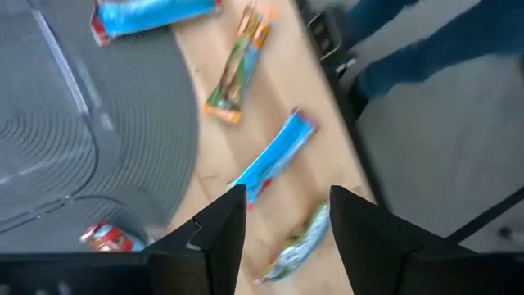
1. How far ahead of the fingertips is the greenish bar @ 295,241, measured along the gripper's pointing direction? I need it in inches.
About 6 in.
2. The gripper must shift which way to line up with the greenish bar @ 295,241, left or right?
Right.
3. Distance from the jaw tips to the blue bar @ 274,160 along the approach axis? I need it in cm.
About 17 cm.
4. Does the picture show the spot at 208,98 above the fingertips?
Yes.
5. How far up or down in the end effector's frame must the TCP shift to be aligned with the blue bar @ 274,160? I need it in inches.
Down by 2 in.
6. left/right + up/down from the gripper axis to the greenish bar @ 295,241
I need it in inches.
Right by 1 in / down by 6 in.
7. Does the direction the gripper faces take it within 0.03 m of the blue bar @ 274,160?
No.
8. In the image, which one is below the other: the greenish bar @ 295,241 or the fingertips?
The greenish bar @ 295,241.
